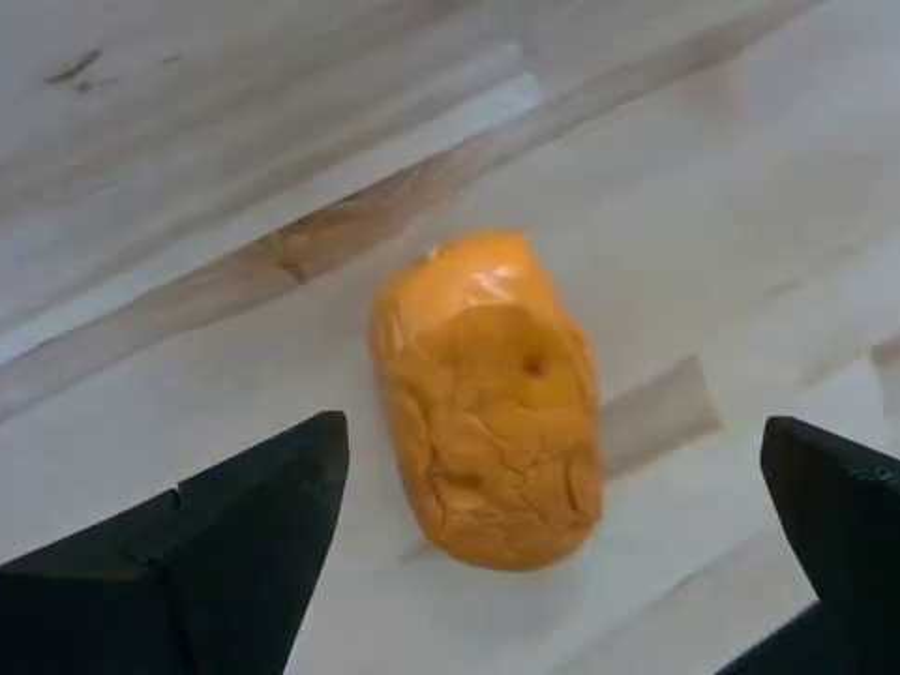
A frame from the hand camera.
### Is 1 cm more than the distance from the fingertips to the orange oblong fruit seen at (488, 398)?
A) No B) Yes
A) No

